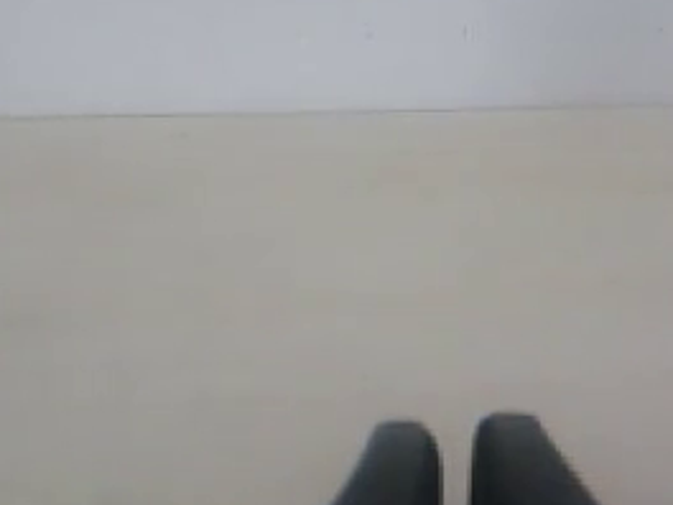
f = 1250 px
### What's the depth of the surface at (210, 161) in this frame? A rough figure will do. Reply in plain English.
The estimated depth of the surface at (210, 161) from the camera is 64 centimetres.

### How far is it from the surface at (358, 498) over to the surface at (215, 151)? A rough figure will do. Reply in plain English.
The surface at (215, 151) lies at a distance from the surface at (358, 498) of about 56 centimetres.

### the depth at the surface at (500, 233)? A rough figure will do. Reply in plain English.
The camera's distance to the surface at (500, 233) comes out to 58 centimetres.

### between the surface at (215, 151) and the surface at (36, 312) which is further from camera
Reply in plain English.
Of the surface at (215, 151) and the surface at (36, 312), the one with the larger depth is the surface at (215, 151).

### Between the surface at (210, 161) and the surface at (210, 243), how far is it? A rough figure will do. Reply in plain English.
distance from the surface at (210, 243) to the surface at (210, 161) is roughly 8 centimetres

### Which object lies further away from the lens, the surface at (251, 195) or the surface at (358, 498)? Reply in plain English.
Seen from the camera, of the surface at (251, 195) and the surface at (358, 498) the further one is the surface at (251, 195).

